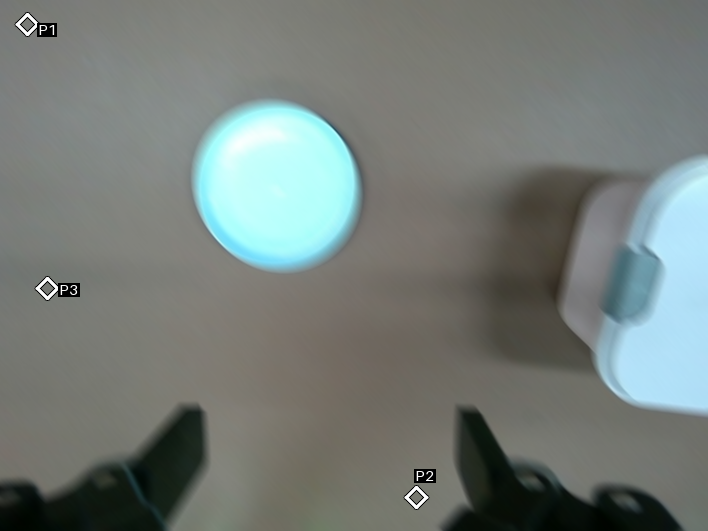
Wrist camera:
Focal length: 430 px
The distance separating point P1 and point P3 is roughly 29.6 centimeters.
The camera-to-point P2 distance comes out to 62.2 centimeters.
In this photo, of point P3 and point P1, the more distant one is point P3.
